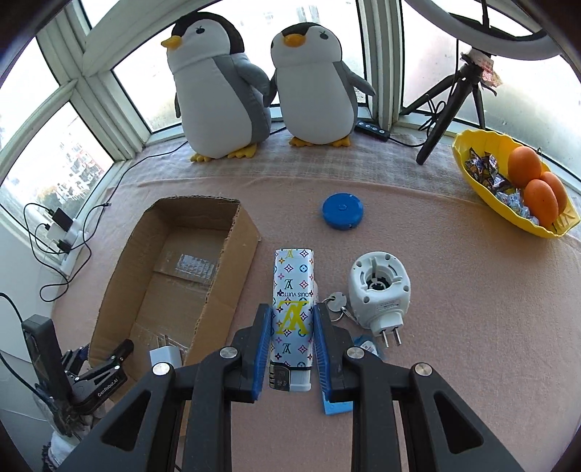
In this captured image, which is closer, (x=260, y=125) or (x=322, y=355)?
(x=322, y=355)

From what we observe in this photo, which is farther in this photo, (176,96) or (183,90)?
(176,96)

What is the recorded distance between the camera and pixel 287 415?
0.174 meters

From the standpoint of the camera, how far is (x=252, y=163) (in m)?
0.360

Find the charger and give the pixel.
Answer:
(165,354)

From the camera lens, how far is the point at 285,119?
32.3 centimetres

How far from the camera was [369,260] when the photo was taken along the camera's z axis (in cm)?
19.1

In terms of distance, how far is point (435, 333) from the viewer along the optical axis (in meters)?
0.181

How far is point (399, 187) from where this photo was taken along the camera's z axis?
270 millimetres

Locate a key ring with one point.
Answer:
(338, 301)

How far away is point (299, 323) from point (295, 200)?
214 mm

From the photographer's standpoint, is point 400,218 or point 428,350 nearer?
point 428,350

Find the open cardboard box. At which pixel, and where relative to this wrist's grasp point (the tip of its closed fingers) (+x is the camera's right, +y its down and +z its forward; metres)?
[232,261], offset (-0.058, -0.027, 0.085)

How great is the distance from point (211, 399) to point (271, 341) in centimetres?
5.6

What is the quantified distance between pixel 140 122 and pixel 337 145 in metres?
0.606

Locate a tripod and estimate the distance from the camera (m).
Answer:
[454,105], 0.199 m

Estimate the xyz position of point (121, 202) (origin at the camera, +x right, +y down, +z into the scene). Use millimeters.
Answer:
(-413, -120, 422)

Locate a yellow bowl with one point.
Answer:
(488, 197)

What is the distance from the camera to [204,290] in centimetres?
25.3

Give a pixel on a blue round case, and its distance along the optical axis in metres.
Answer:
[343, 211], 0.256 metres

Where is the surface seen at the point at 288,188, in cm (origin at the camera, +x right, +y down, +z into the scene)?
(-0.5, -9.0, 30.9)

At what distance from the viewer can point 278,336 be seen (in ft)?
0.351

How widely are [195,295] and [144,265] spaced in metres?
0.102
